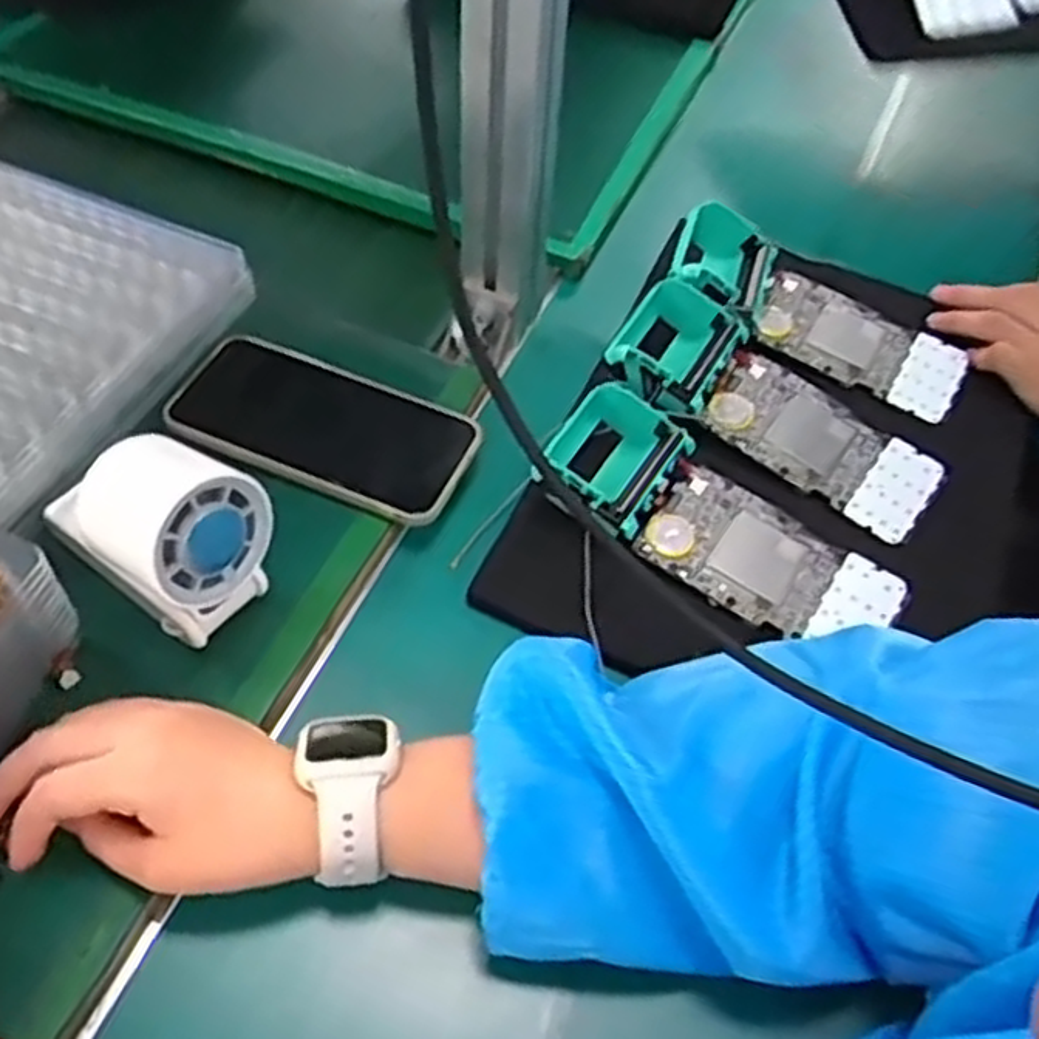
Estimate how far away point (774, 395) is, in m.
0.542
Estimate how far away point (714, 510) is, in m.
0.488
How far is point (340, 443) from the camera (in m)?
0.539
